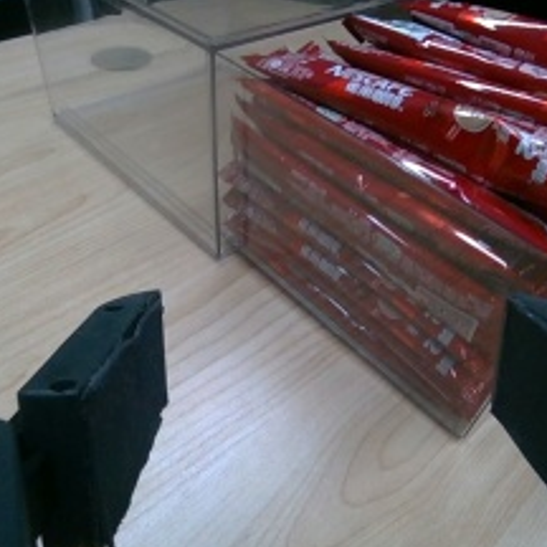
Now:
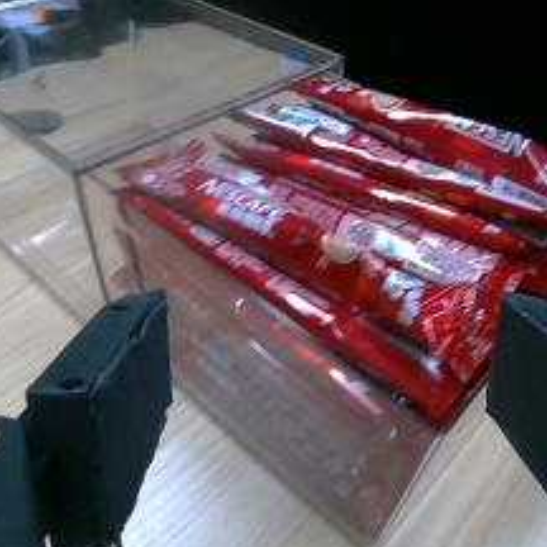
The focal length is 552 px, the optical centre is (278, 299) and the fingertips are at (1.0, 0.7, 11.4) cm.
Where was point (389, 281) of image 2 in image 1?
[523, 143]
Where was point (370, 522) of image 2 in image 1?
[468, 403]
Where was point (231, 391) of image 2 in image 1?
[334, 276]
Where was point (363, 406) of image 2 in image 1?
[487, 261]
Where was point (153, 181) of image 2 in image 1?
[280, 65]
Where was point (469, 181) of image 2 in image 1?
out of view
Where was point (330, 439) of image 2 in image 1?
[441, 309]
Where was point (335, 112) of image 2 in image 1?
[444, 27]
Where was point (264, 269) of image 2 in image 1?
[389, 144]
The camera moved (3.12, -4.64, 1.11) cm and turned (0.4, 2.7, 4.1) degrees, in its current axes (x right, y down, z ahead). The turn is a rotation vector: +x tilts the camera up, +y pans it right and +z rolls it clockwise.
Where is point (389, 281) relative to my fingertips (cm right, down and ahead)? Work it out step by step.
Match in image 1: (523, 143)
Lens distortion: small
Corrected for the turn = (523, 143) rotated by (-0.4, -2.7, -4.1) degrees = (481, 134)
Parallax in y = 134 - 281 = -147 px
Pixels from centre = 134 - 299 = -165 px
Depth = (focal length * move down - pixels from centre * move ahead) / parallax = (552 * (-4.64) - (-165) * 1.11) / (-147) = (-2561.28 - (-183.15)) / (-147) = -2378.13 / (-147) = 16.2 cm
Right of the camera = (x - centre x) * depth / focal length = (389 - 278) * 16.2 / 552 = 3.3 cm
Down from the camera = (y - centre y) * depth / focal length = (281 - 299) * 16.2 / 552 = -0.5 cm
From the fingertips = (right, down, depth) - fingertips = (3.3, -0.5, 16.2) - (1.0, 0.7, 11.4) = (2.3, -1.2, 4.8) cm
Between the fingers? no
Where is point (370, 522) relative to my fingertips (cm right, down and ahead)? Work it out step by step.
Match in image 1: (468, 403)
Lens distortion: small
Corrected for the turn = (468, 403) rotated by (-0.4, -2.7, -4.1) degrees = (447, 393)
Parallax in y = 393 - 522 = -129 px
Pixels from centre = 393 - 299 = 94 px
Depth = (focal length * move down - pixels from centre * move ahead) / parallax = (552 * (-4.64) - 94 * 1.11) / (-129) = (-2561.28 - 104.34) / (-129) = -2665.62 / (-129) = 20.7 cm
Right of the camera = (x - centre x) * depth / focal length = (370 - 278) * 20.7 / 552 = 3.4 cm
Down from the camera = (y - centre y) * depth / focal length = (522 - 299) * 20.7 / 552 = 8.4 cm
From the fingertips = (right, down, depth) - fingertips = (3.4, 8.4, 20.7) - (1.0, 0.7, 11.4) = (2.4, 7.7, 9.3) cm
Between the fingers? no
